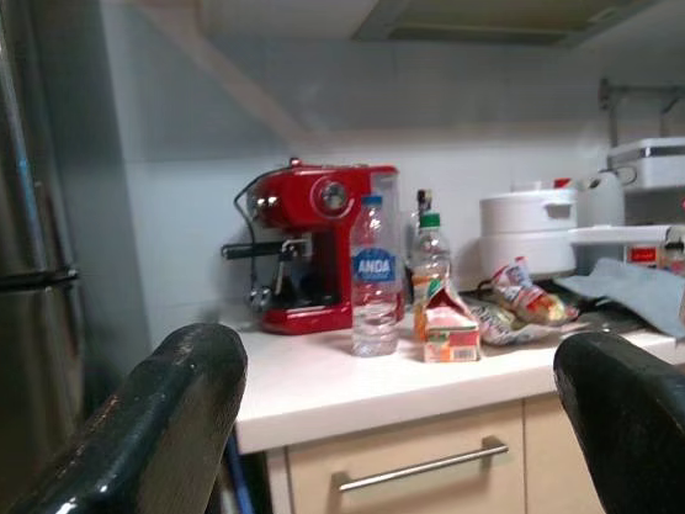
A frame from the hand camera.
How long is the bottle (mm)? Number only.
209
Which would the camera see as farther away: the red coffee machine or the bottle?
red coffee machine
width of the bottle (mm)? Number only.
56
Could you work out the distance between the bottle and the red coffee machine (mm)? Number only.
292
